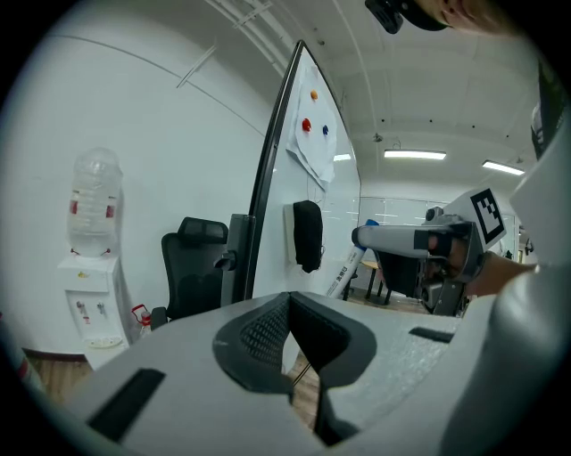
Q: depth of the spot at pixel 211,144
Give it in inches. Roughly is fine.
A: Around 35in.
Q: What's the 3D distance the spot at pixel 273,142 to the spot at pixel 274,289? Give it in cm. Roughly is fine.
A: Around 24cm.
